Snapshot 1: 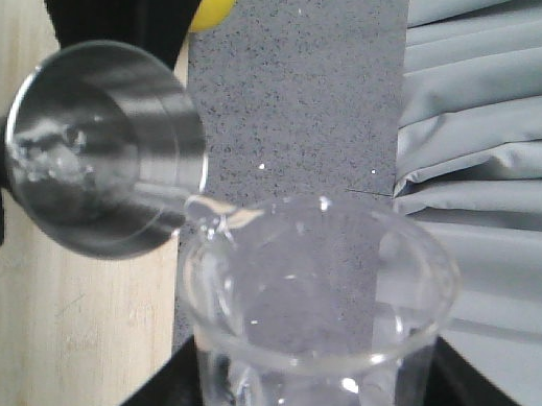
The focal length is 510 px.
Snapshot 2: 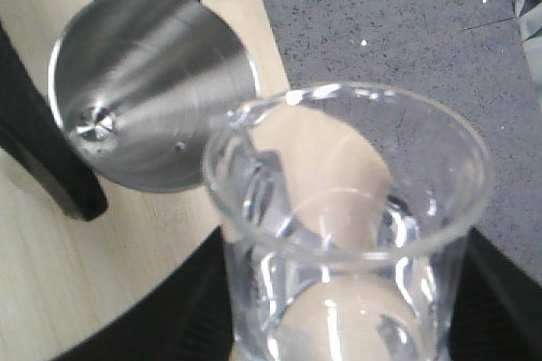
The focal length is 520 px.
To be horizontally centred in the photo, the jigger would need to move right.
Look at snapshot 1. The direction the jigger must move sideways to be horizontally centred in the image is right.
